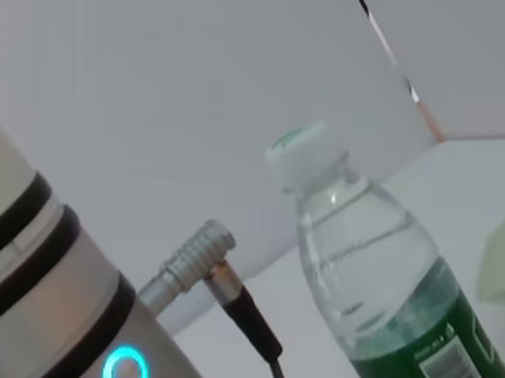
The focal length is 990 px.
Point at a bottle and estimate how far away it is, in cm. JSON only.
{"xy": [399, 315], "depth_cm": 41.9}
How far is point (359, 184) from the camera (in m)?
0.436
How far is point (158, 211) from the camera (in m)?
0.873
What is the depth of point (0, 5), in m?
0.827
